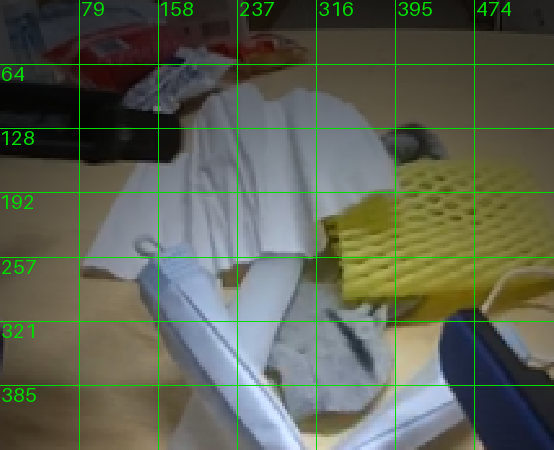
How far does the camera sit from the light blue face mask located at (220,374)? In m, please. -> Roughly 0.142 m.
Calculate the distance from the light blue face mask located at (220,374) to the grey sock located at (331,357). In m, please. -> Roughly 0.059 m.
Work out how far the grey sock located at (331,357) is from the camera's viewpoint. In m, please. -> Roughly 0.188 m.
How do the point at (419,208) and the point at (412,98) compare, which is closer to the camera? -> The point at (419,208).
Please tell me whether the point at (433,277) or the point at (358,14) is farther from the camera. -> The point at (358,14).
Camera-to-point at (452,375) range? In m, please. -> Roughly 0.110 m.
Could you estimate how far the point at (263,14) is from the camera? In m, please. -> Roughly 2.738 m.
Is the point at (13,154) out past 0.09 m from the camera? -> Yes.
